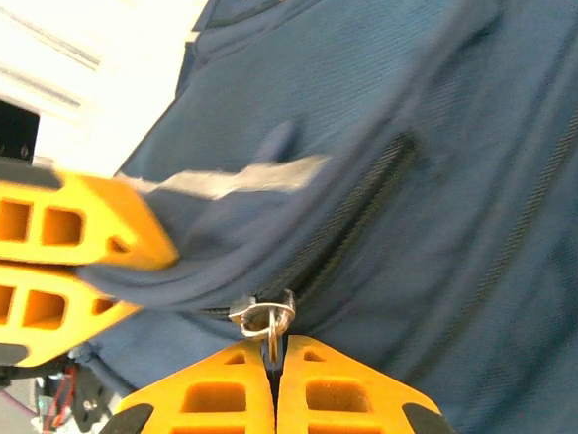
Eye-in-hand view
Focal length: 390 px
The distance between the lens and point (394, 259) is 10.0 cm.
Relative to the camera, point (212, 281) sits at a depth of 8.6 cm.
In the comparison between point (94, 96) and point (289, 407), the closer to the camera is point (289, 407).
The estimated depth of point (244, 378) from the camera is 7.2 cm.
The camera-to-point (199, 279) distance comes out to 8.7 cm.
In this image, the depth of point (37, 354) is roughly 9.3 cm.
